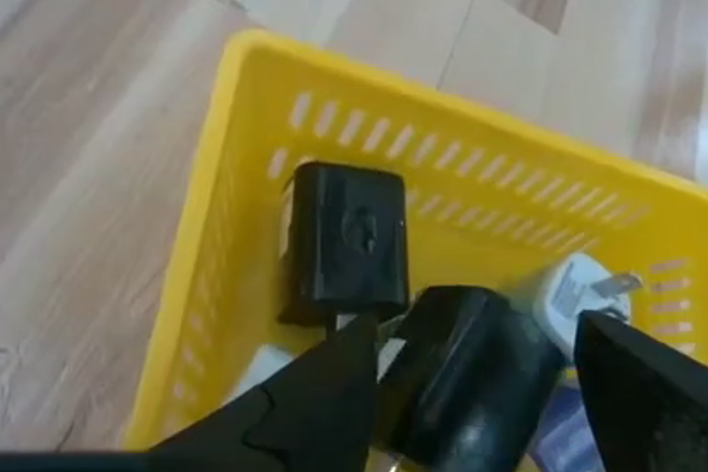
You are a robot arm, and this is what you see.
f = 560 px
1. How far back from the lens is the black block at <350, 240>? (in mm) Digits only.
149
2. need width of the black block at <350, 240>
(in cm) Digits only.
3.2
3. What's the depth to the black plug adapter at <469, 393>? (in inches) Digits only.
5.1
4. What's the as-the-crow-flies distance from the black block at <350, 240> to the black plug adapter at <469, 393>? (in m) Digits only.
0.051
